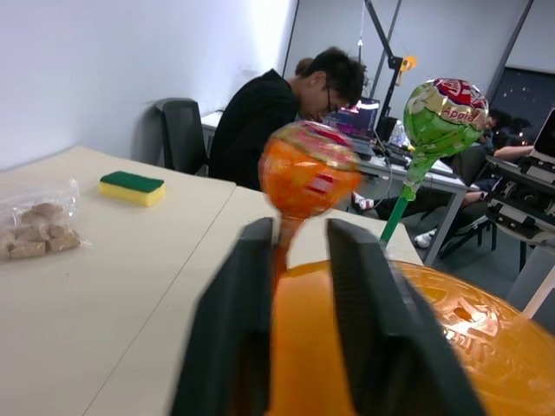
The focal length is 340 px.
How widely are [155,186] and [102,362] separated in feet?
1.30

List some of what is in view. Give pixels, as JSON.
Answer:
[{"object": "person", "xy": [277, 112]}]

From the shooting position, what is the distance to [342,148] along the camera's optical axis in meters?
0.12

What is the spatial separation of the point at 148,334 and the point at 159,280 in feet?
0.30

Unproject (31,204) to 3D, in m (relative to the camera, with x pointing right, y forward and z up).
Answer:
(-0.362, 0.503, 0.006)

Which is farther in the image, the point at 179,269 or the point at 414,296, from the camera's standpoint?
the point at 179,269

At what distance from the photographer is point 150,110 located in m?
1.06

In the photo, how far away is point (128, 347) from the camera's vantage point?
0.34 metres

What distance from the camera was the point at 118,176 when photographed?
0.66 metres

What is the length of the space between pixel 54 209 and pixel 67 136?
383mm

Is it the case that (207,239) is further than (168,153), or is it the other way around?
(168,153)

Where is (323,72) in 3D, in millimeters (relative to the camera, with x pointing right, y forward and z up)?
(158, 1155, 464)

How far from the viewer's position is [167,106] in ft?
3.62

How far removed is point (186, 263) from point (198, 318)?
0.44m

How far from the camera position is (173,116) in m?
1.14

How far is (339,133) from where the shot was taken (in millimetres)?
125

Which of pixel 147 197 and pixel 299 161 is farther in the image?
pixel 147 197

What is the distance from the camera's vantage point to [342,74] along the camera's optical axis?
114.4 cm
